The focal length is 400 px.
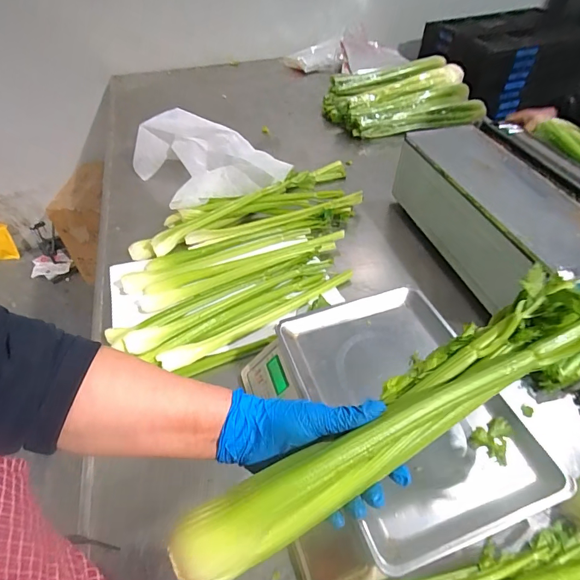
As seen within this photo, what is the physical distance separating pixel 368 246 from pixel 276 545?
67.7 cm

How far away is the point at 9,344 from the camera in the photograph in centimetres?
29.5

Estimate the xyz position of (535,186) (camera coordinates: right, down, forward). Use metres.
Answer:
(0.460, -0.194, 0.757)

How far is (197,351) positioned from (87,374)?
1.139 feet

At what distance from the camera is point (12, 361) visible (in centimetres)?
28.9

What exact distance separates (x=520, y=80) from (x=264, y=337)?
1.631m

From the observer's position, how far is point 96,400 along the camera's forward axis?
1.078 feet

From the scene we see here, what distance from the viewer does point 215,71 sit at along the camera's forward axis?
1.419 metres

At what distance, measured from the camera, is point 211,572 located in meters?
0.285

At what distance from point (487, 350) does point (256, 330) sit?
1.381ft

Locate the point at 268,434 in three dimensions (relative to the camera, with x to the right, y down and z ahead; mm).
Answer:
(-20, 129, 352)

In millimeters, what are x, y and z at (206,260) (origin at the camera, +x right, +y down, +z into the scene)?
(-173, -61, 822)

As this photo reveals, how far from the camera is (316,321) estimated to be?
602mm

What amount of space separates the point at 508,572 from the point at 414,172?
2.547ft

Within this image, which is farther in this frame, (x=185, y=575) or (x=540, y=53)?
(x=540, y=53)

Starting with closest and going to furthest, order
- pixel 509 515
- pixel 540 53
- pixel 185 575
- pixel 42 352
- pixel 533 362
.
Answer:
pixel 185 575, pixel 42 352, pixel 533 362, pixel 509 515, pixel 540 53

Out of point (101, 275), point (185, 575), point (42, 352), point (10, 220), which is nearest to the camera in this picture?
point (185, 575)

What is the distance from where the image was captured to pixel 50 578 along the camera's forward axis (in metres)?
0.199

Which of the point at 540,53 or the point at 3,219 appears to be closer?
the point at 540,53

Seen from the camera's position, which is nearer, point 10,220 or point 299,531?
point 299,531

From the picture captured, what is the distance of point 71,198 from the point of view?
61.27 inches

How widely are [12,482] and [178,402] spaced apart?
6.11 inches

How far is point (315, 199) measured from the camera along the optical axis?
93.9 cm
